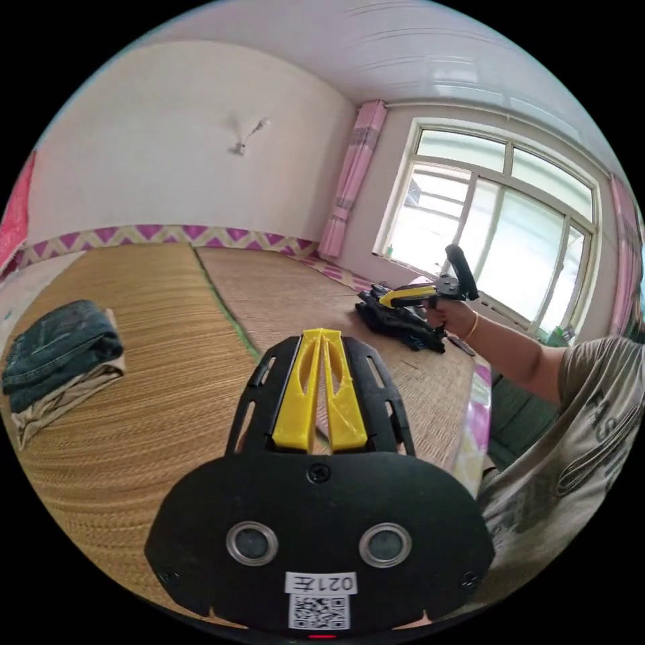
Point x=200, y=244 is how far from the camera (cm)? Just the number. 128.2
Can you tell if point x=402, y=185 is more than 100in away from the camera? No.
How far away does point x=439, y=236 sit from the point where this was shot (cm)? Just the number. 136.1
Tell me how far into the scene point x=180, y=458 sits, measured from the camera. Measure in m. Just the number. 0.160
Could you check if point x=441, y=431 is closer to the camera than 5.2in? No.
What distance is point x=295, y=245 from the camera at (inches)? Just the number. 75.1
